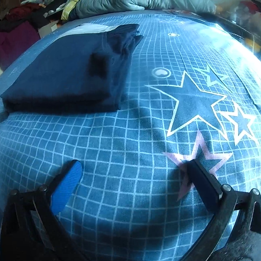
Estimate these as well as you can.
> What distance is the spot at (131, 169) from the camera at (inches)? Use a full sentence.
The depth of the spot at (131, 169) is 4.4 in.
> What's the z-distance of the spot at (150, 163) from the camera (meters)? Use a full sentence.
The camera sees the spot at (150, 163) at a depth of 0.114 m.
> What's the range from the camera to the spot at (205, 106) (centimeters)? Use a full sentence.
The depth of the spot at (205, 106) is 13.6 cm.
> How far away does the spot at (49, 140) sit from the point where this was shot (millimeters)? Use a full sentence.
Relative to the camera, the spot at (49, 140) sits at a depth of 130 mm.
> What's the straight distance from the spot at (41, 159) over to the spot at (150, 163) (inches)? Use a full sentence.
The distance of the spot at (41, 159) from the spot at (150, 163) is about 4.8 in.
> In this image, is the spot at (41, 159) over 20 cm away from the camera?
no
